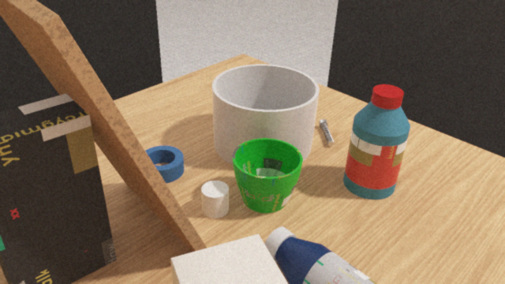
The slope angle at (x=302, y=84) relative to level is 90 degrees.
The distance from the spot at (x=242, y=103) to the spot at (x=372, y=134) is 0.213 meters.
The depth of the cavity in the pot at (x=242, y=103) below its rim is 0.079 meters.
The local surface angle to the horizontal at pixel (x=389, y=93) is 1 degree.
